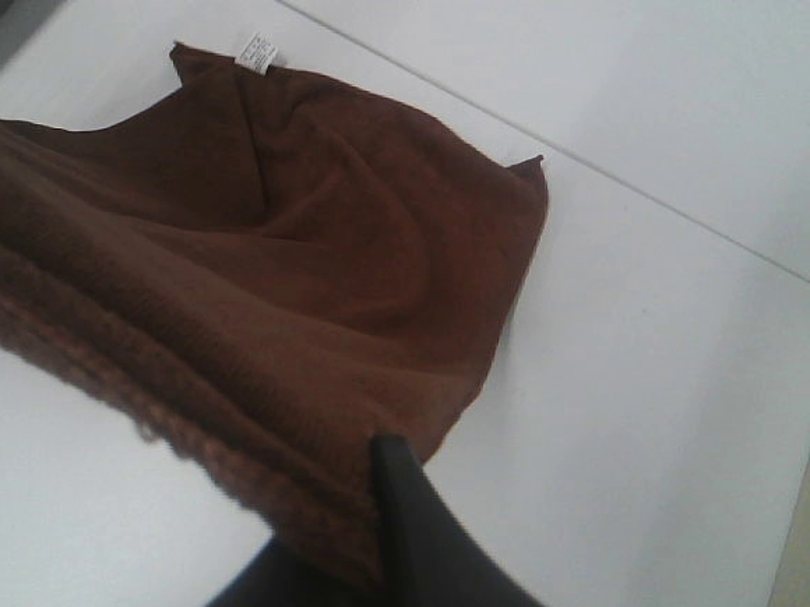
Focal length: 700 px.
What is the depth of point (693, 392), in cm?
48.8
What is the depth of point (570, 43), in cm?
56.9
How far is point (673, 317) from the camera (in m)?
0.503
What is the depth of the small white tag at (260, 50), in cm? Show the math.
True span ~ 2.8 cm
Edge pixels: (249, 68), (267, 40)
Span in the image = sqrt((267 - 249)**2 + (68 - 40)**2) = 33 px
Distance from the camera = focal length * true span / span in the image = 700 * 2.8 / 33 = 59.4 cm
